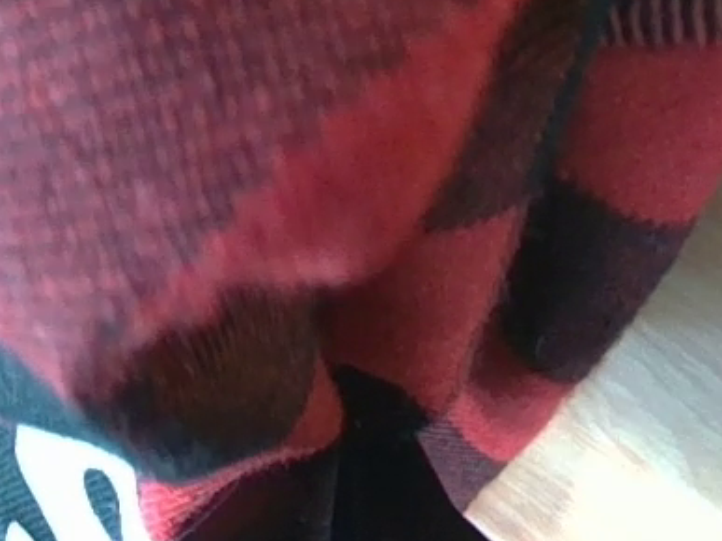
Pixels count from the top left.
Operator: Is the spot at x=500, y=122 at less than 10 centimetres from the camera?
Robot: yes
Operator: In terms of distance from the camera, does the spot at x=152, y=13 exceed the spot at x=601, y=383?
Robot: no
Operator: Ranking the spot at x=508, y=484 and the spot at x=138, y=120 by distance from the camera, which comes out farther?
Robot: the spot at x=508, y=484
Operator: Determine whether the spot at x=541, y=45 is positioned at a distance of less than 4 centimetres from the camera.
Robot: no
Operator: What's the depth of the spot at x=278, y=45 in this frame? No need to be exact. Say it as you would aloud.
Robot: seven centimetres
Operator: How far is the spot at x=152, y=13 from the spot at x=601, y=383? No need to be exact. Say it as you would aloud.
Robot: eight centimetres
